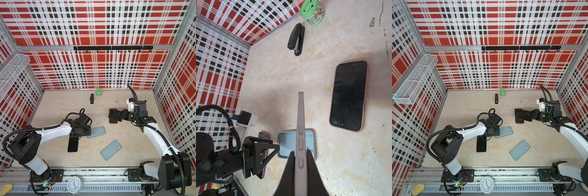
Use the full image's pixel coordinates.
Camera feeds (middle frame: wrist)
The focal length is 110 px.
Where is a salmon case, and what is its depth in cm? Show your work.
Position in the image: (348, 96)
Opposite edges: (345, 129), (352, 61)
Apparent size = √((352 - 345)² + (129 - 61)²) = 68 px
Physical size ≈ 14.7 cm
Distance from the camera = focal length × physical size / apparent size = 110 × 14.7 / 68 = 23.8 cm
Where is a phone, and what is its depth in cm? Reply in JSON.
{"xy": [301, 115], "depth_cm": 11.6}
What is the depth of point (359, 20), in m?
0.282
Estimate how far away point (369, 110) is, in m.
0.226
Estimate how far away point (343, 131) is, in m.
0.251
